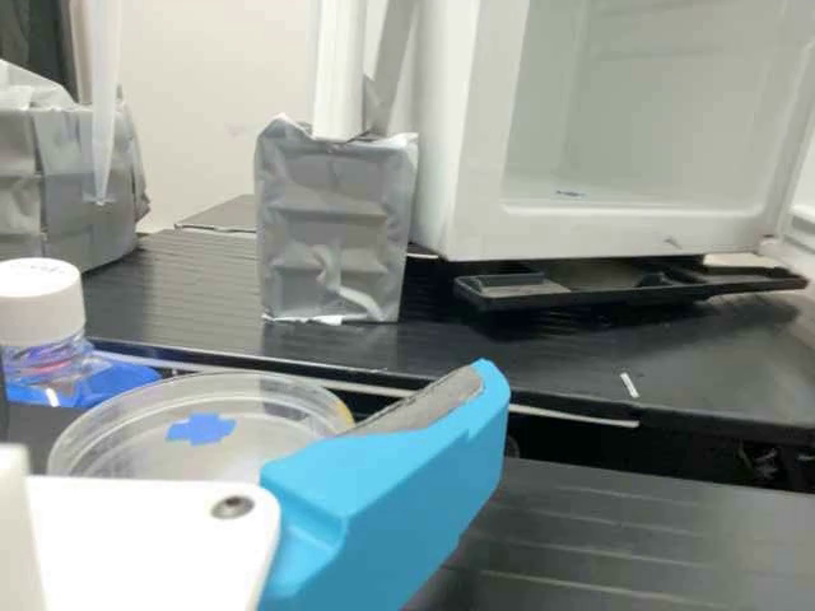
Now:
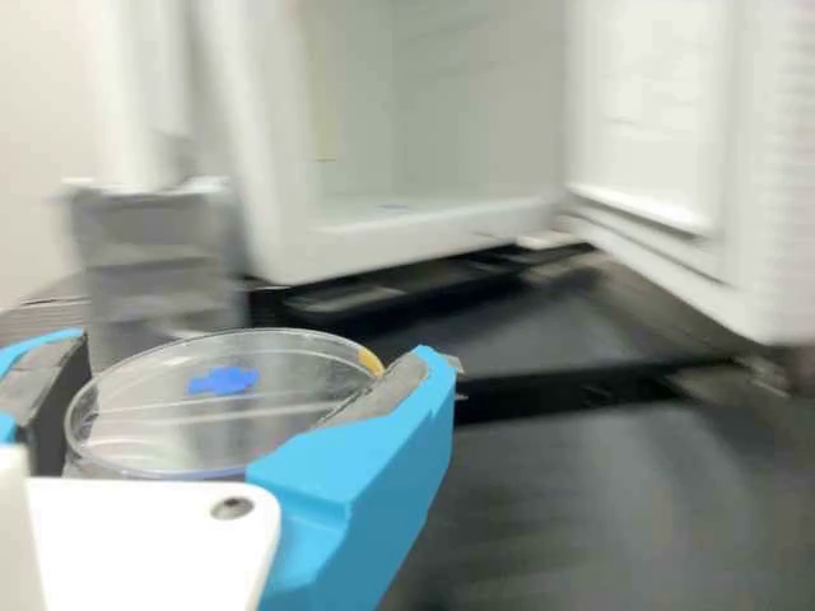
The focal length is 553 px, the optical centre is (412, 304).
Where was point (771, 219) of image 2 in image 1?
out of view
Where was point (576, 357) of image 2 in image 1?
[792, 417]
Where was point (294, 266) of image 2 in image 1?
[466, 243]
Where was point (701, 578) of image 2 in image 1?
out of view
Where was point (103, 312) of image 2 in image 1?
[269, 254]
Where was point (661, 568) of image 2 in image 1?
out of view
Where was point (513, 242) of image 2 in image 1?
[698, 257]
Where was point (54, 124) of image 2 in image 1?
[230, 54]
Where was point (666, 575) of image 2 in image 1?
out of view
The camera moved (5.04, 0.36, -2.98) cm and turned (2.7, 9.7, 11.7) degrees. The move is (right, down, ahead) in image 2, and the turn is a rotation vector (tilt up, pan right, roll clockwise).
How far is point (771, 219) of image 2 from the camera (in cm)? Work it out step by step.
Match in image 1: out of view, so can't triangulate
Estimated depth ≈ 23.3 cm
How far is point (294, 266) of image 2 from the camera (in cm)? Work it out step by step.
Match in image 1: (466, 243)
Lens distortion: small
With the camera's turn undone = (466, 243) rotated by (-2.7, -9.7, -11.7) degrees = (362, 269)
Shift in x = 362 − 294 = 68 px
Pixels from centre = 362 − 412 = -50 px
Depth = (focal length × move right − pixels from centre × move ahead) ÷ shift = (553 × 5.04 − (-50) × (-2.98)) ÷ 68 = (2787.12 − 149) ÷ 68 = 2638.12 ÷ 68 = 38.8 cm
